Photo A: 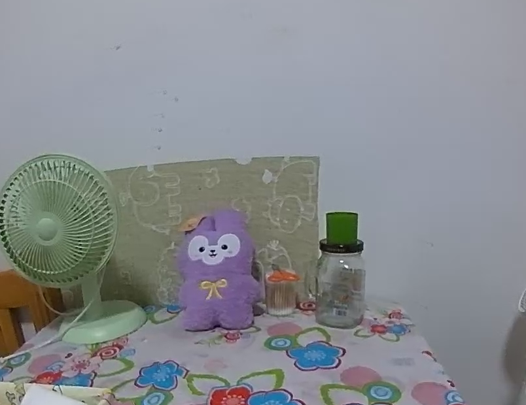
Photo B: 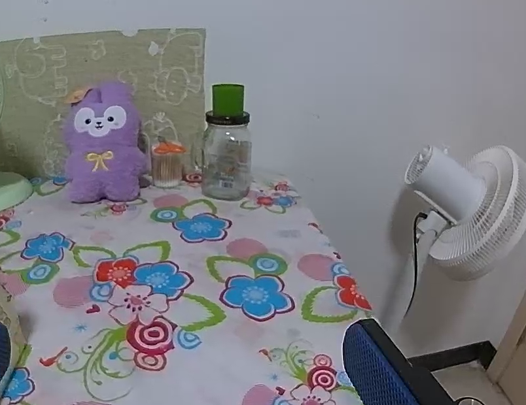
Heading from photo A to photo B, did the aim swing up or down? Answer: down
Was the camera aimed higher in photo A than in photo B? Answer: yes
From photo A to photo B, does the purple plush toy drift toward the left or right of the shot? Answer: left
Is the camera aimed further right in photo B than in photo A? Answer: yes
